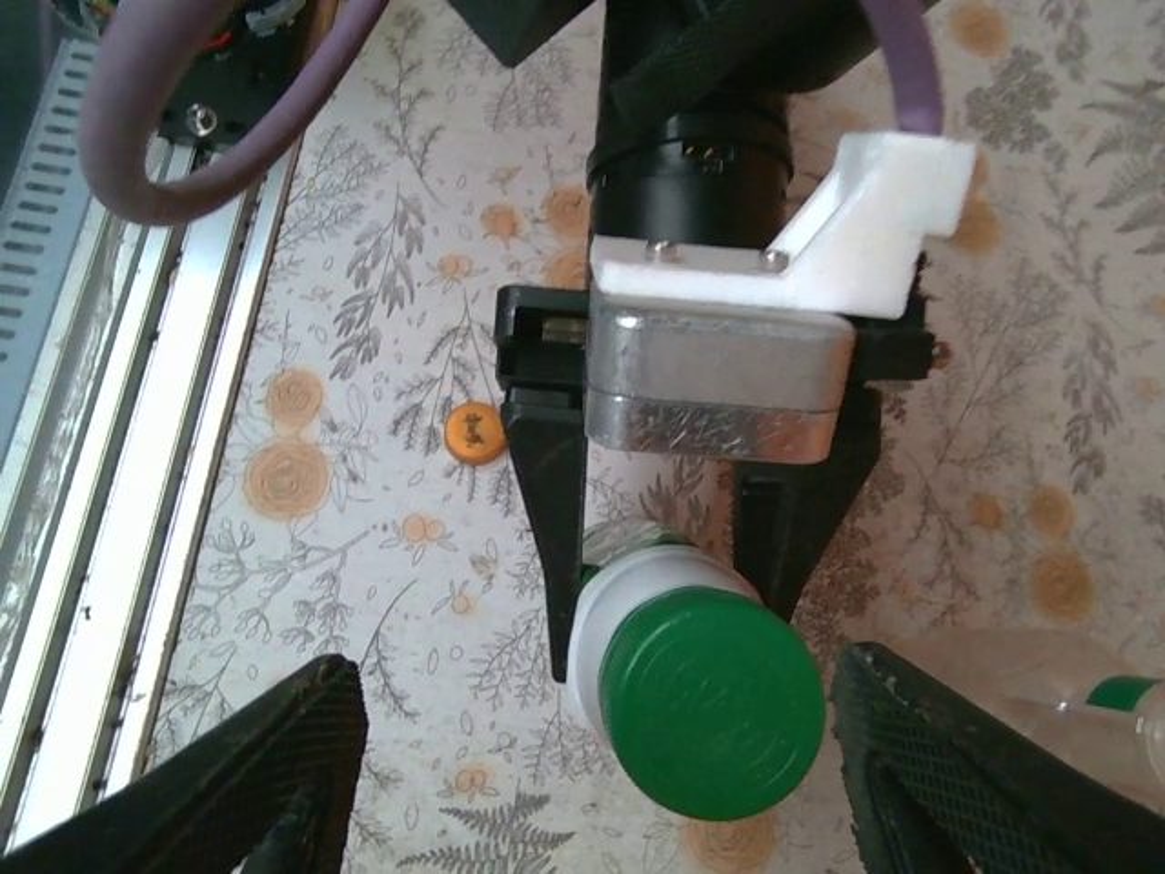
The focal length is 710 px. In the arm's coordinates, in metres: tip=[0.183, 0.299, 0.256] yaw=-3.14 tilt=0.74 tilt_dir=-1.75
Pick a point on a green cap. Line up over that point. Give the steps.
Green cap: at (710, 683)
Spot straight below the gripper: (510, 646)
Error right in the image ~ 0.024 m
Error up in the image ~ -0.002 m
Image right, in the arm's axes = (cos(yaw), sin(yaw)) = (cos(-3.14), sin(-3.14)) = (-1.000, -0.002)
Image up, in the arm's axes = (-sin(yaw), cos(yaw)) = (0.002, -1.000)
Move = error right * image right + error up * image up = 0.024 * (-1.000, -0.002) + (-0.002) * (0.002, -1.000) = (-0.024, 0.002) m
Target = tip + move = (0.183, 0.299) + (-0.024, 0.002) = (0.159, 0.301) m
Distance to move = sqrt((-0.024)**2 + 0.002**2) = 0.024 m
Lined up already (within 0.02 m)? 0.024 >= 0.02, so no
